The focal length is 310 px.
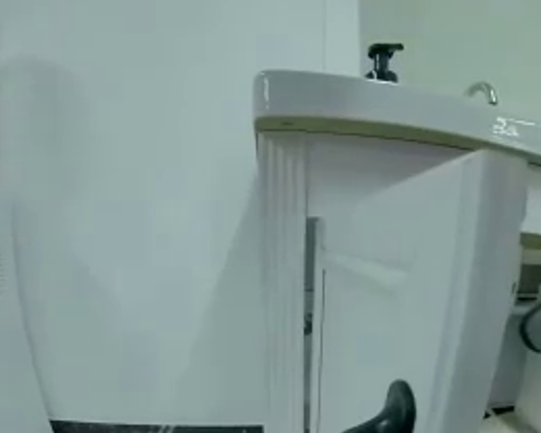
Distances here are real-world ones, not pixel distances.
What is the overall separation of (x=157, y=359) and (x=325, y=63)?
92.4 cm

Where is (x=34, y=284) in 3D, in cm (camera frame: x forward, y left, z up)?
(84.8, 71.2, -15.0)

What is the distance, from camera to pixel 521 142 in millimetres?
320

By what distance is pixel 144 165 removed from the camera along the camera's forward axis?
859 mm

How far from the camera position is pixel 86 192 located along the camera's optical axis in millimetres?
862

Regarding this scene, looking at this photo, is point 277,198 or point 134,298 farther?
point 134,298

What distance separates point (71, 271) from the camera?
33.23 inches

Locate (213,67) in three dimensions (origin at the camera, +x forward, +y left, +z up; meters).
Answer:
(0.875, 0.155, 0.401)

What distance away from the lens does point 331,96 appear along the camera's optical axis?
1.040ft

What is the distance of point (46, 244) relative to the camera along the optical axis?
2.807 ft

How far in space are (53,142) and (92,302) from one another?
1.556 ft

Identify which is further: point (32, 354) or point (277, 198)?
point (32, 354)

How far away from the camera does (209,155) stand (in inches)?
33.59

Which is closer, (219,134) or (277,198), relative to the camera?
(277,198)

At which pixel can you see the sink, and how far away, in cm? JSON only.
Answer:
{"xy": [385, 113], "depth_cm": 31.7}

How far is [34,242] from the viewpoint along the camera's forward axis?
2.817ft

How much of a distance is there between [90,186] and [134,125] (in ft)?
0.648

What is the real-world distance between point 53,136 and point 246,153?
570mm
